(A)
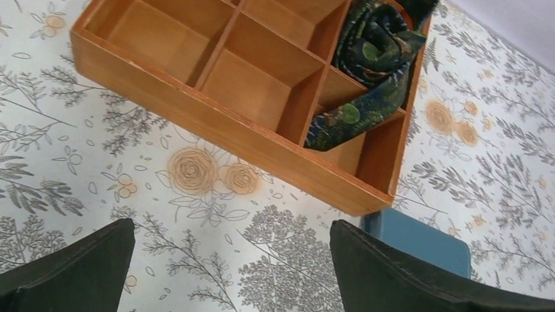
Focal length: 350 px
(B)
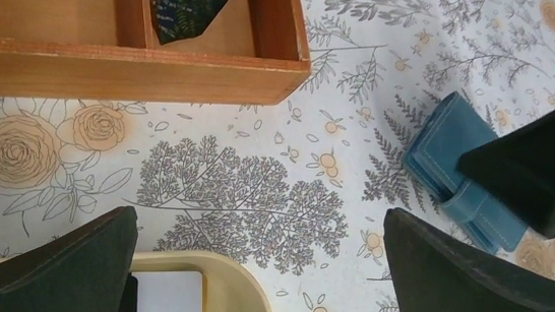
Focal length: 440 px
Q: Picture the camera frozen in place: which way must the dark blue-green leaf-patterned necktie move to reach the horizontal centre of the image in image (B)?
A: right
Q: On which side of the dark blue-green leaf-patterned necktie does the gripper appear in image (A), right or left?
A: left
